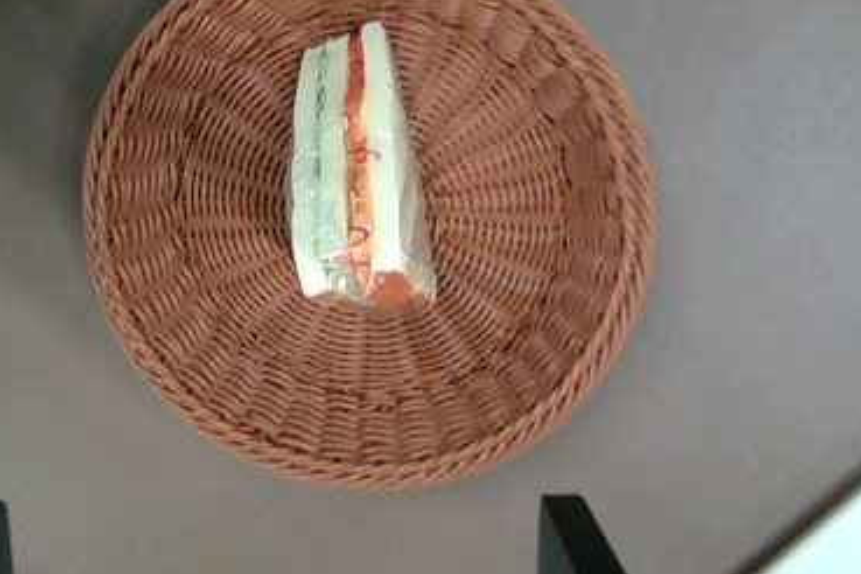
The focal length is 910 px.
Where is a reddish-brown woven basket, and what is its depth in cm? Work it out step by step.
Position in the image: (537, 222)
Edge pixels: (82, 210), (654, 210)
Span in the image = 654 - 82 = 572 px
Actual span ~ 29.3 cm
Depth = focal length * actual span / span in the image = 910 * 29.3 / 572 = 46.6 cm
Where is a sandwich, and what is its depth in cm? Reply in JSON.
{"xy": [360, 169], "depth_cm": 41.5}
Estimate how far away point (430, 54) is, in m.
0.481
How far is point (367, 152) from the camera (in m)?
0.419
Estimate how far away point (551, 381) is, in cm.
47.9
